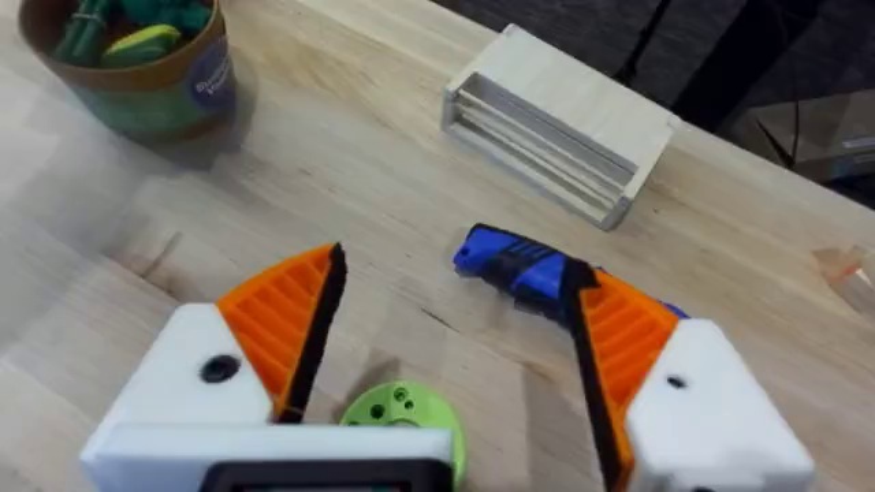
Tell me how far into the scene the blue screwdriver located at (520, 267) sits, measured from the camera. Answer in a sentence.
The estimated depth of the blue screwdriver located at (520, 267) from the camera is 0.381 m.
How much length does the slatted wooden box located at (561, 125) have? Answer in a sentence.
The maximum extent of the slatted wooden box located at (561, 125) is roughly 0.182 m.
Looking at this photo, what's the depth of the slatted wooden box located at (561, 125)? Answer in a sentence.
From the lens, the slatted wooden box located at (561, 125) is about 0.428 m away.
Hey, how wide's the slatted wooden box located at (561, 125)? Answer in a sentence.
A grasp on the slatted wooden box located at (561, 125) requires a jaw opening of about 0.117 m.
